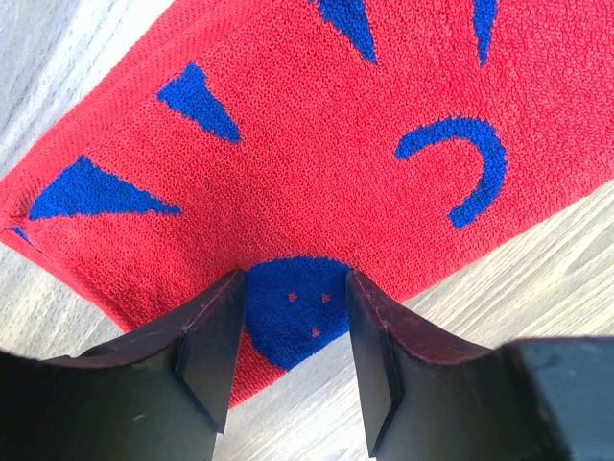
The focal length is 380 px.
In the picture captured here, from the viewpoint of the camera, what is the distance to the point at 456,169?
0.130 m

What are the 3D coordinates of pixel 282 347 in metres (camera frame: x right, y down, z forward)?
(-0.011, 0.047, 0.158)

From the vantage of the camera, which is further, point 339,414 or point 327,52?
point 339,414

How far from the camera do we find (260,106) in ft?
0.381

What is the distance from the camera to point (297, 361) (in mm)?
161

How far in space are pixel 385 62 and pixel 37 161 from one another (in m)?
0.114

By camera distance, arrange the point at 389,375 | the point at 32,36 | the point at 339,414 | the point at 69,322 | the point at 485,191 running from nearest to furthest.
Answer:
the point at 389,375 < the point at 32,36 < the point at 485,191 < the point at 69,322 < the point at 339,414

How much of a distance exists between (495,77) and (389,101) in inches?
1.33

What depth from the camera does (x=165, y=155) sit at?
12.0 centimetres

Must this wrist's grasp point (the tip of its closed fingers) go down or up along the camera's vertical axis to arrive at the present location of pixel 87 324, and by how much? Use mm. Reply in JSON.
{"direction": "down", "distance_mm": 21}

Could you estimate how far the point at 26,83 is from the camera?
0.113 metres

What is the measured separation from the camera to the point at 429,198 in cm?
13.4

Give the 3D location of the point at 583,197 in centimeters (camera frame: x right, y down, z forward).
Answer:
(10.8, -1.5, 14.6)

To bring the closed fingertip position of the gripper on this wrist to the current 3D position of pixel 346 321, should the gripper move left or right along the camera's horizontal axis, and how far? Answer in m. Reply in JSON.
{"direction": "right", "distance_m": 0.021}

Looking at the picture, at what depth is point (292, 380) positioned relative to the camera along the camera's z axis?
182 mm

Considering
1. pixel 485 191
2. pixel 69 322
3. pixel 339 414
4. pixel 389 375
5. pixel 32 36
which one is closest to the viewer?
pixel 389 375

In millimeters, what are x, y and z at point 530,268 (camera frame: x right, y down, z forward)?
(95, 14, 160)

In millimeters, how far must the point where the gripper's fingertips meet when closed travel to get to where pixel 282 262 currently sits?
11

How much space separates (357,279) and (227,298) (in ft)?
0.142

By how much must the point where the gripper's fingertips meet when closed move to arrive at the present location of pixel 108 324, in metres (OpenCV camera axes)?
(-0.080, 0.021, 0.009)

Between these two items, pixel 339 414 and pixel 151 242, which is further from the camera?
pixel 339 414

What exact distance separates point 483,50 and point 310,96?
0.177 feet

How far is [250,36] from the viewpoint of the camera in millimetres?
107

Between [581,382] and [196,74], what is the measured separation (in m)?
0.114

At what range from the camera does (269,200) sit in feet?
0.427

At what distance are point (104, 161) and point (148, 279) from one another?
4.5 cm
